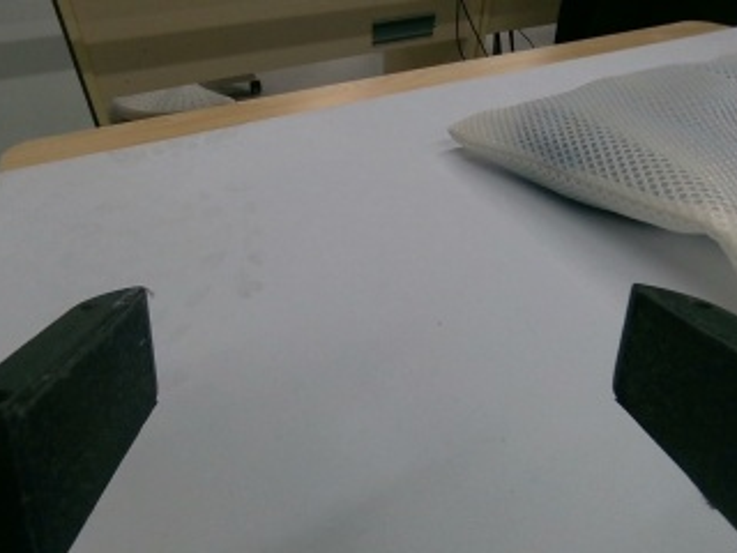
Is point (519, 199) more distant from the camera than 60 cm? Write 1 for yes and 0 for no. Answer: 0
Given point (173, 56) and point (639, 531), return the one farther from the camera. Answer: point (173, 56)
When you look at this picture and think about how far things are from the camera, which would you say is nearer, point (487, 514) or point (178, 466)? Answer: point (487, 514)
I'd like to know the distance between point (369, 344) and point (173, 56). [centimeters] Round it. Number only. Answer: 77
Camera-to-point (369, 344) range? [centimeters] Round it. Number only. Answer: 21
